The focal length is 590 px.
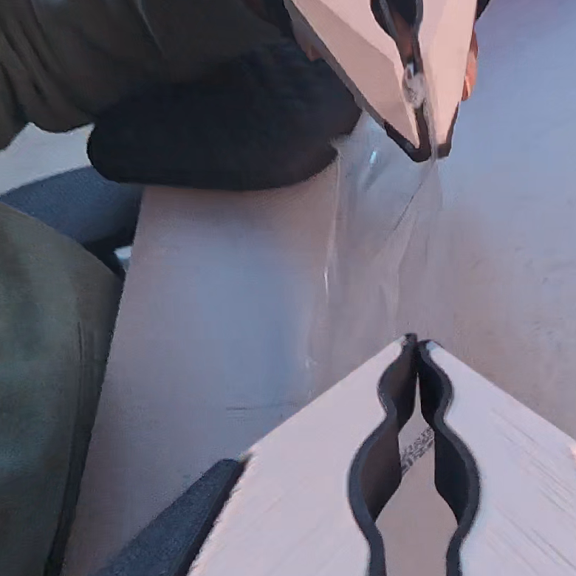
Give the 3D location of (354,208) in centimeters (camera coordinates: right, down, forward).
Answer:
(4.2, -4.2, 35.0)

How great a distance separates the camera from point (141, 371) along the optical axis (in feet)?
1.076

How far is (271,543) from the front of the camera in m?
0.078

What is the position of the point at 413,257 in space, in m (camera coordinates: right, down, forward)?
(0.068, -0.014, 0.313)

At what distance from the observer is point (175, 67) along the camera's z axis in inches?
15.57

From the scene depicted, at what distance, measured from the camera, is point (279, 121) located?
390 mm

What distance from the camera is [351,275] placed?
0.320 metres

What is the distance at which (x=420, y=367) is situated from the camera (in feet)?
0.406

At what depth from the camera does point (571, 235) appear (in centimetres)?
28.6

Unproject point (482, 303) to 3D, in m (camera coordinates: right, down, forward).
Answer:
(0.096, 0.008, 0.279)

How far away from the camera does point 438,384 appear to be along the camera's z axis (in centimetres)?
11.5

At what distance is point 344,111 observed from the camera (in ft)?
1.267

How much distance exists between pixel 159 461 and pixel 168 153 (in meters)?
0.200
